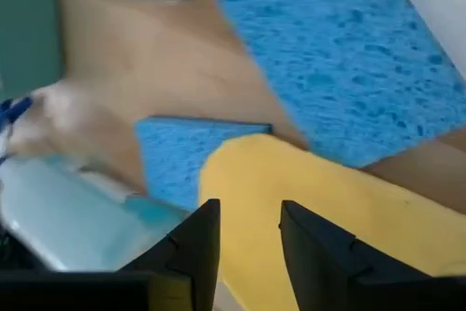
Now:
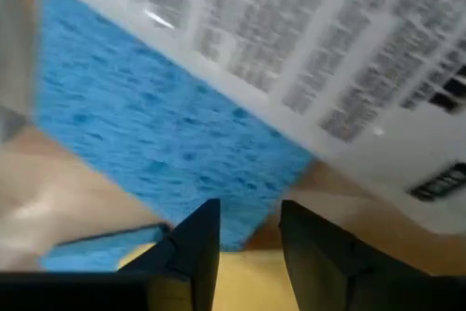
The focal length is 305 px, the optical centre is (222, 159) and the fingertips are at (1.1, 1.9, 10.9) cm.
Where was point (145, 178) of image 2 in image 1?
[300, 84]
